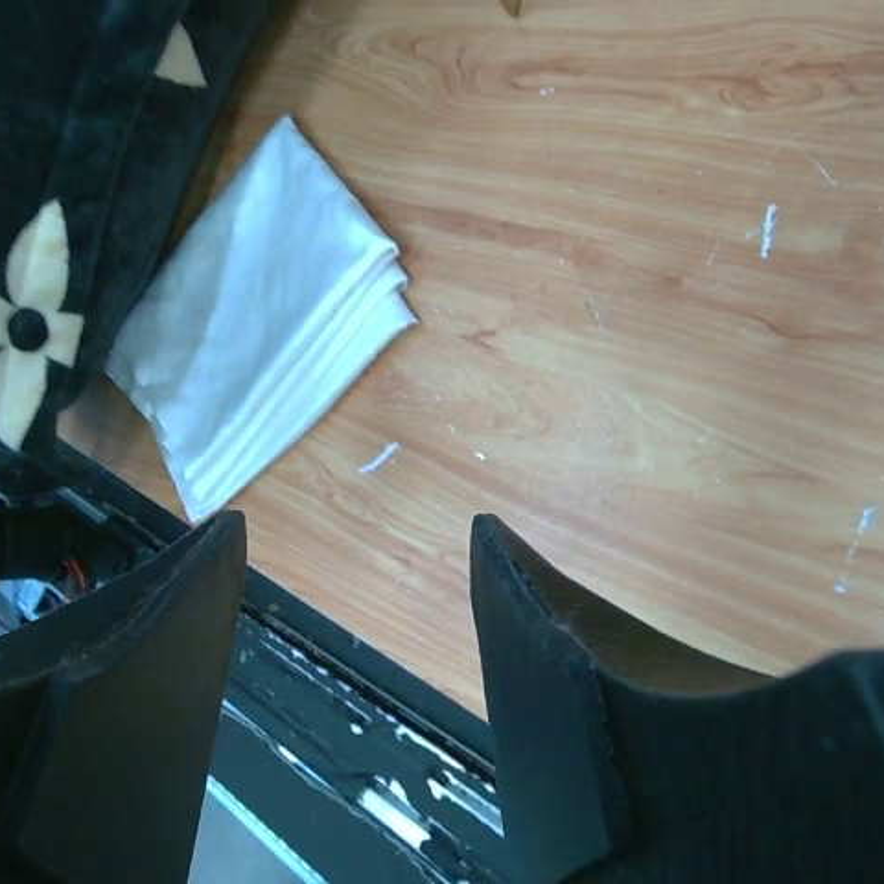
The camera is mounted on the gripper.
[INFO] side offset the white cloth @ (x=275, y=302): Left by 7.2 centimetres
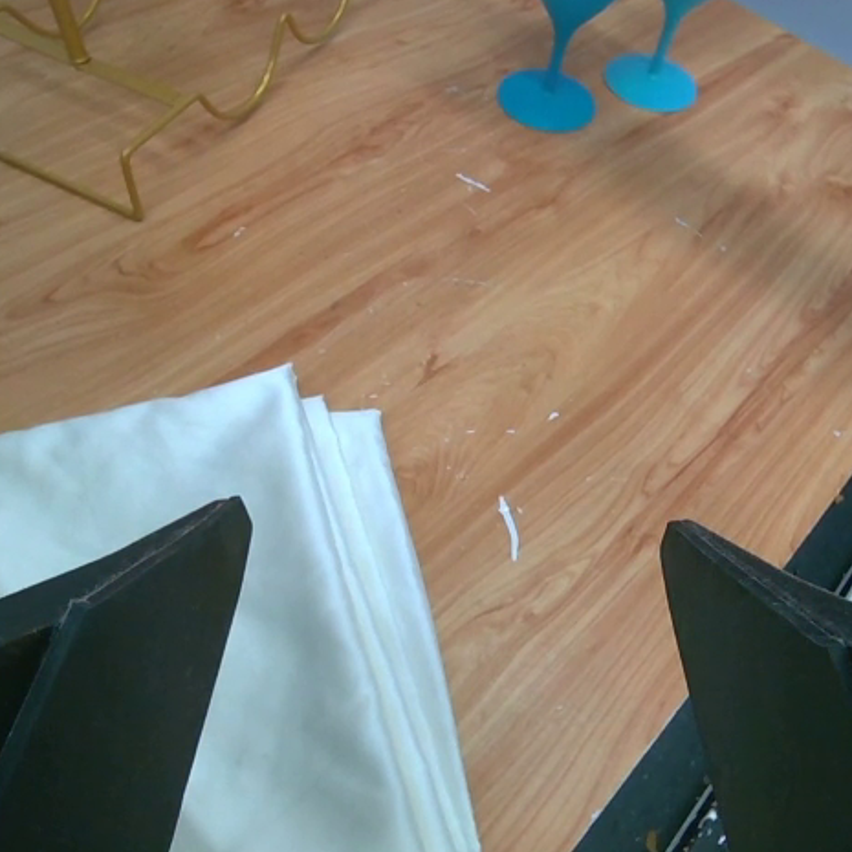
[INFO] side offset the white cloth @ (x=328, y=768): Left by 4.7 centimetres
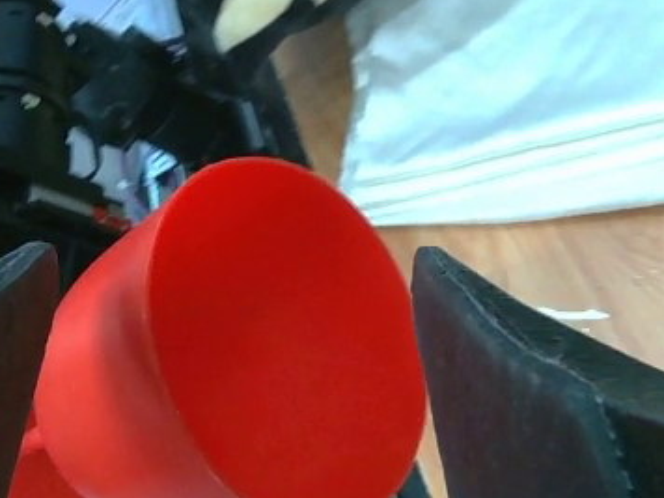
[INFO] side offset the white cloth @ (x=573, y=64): Right by 17.7 centimetres
